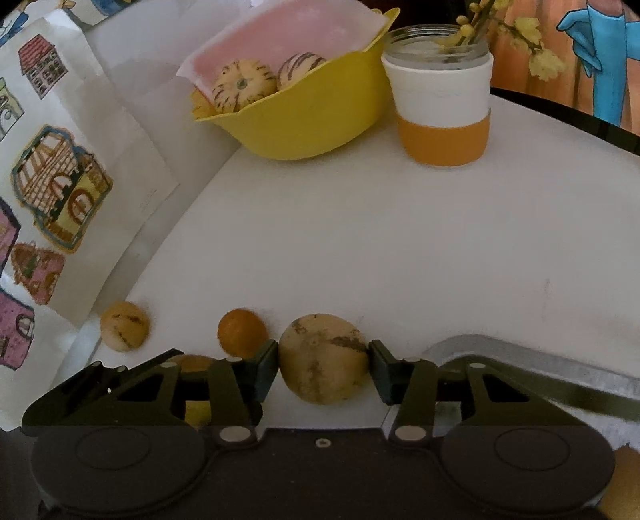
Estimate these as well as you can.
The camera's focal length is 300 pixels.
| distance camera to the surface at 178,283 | 25.1 cm. |
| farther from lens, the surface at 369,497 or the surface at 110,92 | The surface at 110,92. |
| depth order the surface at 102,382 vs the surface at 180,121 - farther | The surface at 180,121. |
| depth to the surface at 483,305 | 16.1 cm. |
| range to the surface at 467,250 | 18.2 cm. |
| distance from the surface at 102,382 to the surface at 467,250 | 26.3 cm. |
